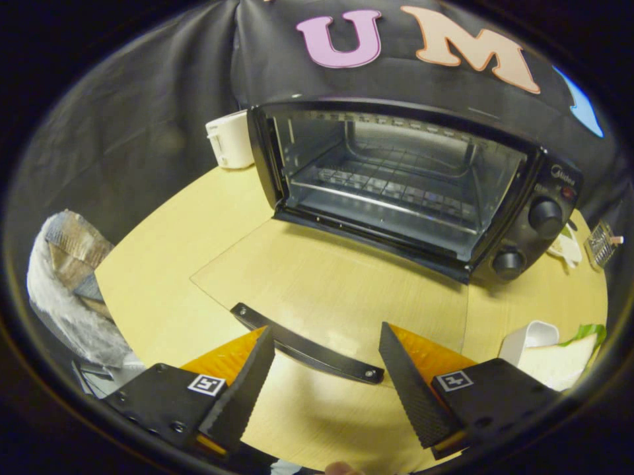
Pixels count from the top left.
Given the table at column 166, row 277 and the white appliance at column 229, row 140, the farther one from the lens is the white appliance.
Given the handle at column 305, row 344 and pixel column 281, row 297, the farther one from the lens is pixel column 281, row 297.
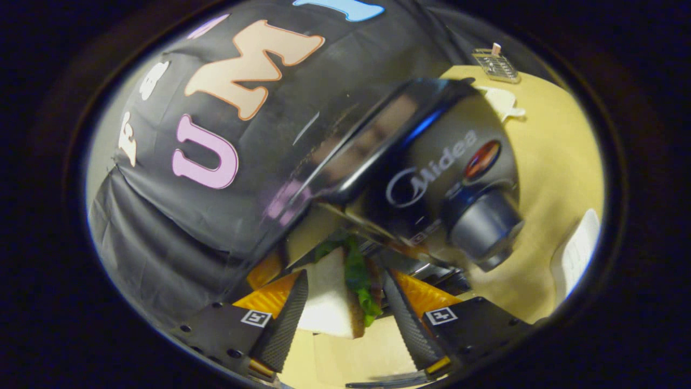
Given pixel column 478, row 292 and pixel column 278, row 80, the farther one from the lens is pixel column 278, row 80.
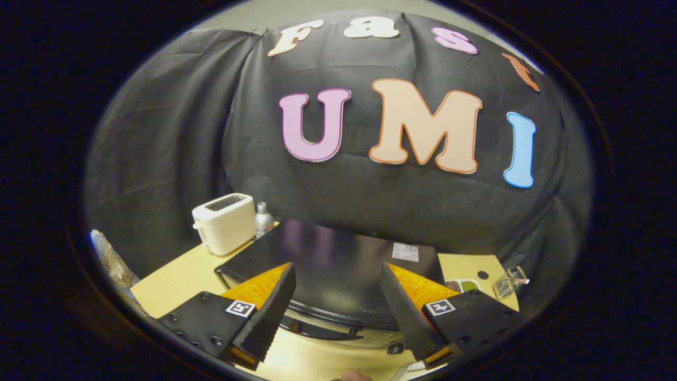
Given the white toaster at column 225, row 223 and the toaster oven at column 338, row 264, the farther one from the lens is the white toaster.
